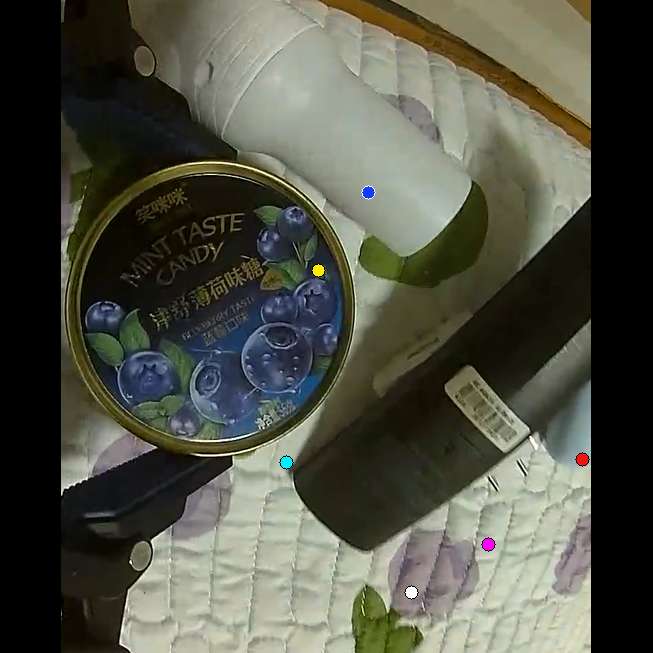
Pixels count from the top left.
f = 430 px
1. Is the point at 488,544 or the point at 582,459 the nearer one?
point at 582,459
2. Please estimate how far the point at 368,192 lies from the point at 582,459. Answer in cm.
11.0
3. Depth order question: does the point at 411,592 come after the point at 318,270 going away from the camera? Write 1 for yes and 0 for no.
1
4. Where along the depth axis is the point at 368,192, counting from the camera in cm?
11.1
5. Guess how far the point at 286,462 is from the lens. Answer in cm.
13.2
